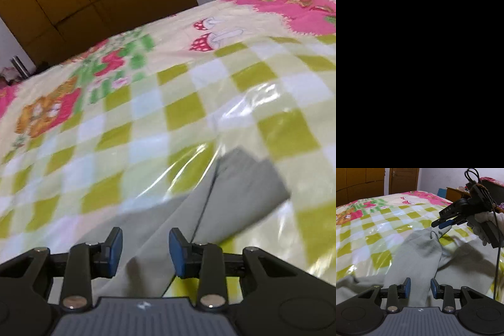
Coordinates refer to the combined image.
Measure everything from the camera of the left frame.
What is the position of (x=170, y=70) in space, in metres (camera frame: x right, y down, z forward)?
(0.008, -0.184, 0.415)

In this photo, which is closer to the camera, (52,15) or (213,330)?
(213,330)

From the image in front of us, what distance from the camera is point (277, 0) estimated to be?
1.895 feet

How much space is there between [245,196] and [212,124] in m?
0.111

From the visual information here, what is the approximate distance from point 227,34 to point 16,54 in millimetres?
2190

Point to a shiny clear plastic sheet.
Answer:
(257, 105)

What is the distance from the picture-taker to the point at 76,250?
8.8 cm

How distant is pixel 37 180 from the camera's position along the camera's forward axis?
370mm

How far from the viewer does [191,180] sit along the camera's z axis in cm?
24.1

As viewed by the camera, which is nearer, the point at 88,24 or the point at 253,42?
the point at 253,42

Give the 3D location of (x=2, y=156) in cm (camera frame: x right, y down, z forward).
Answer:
(-48.7, -4.1, 57.1)

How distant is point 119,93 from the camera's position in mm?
432

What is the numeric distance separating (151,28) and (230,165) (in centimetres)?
71.9

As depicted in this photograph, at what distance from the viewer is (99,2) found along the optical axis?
162.3 centimetres

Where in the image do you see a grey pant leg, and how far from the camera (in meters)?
(241,193), 0.210 meters

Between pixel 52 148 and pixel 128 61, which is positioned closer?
pixel 52 148

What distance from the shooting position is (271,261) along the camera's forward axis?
77 millimetres

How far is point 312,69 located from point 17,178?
0.556m

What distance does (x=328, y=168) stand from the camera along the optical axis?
18.8 centimetres
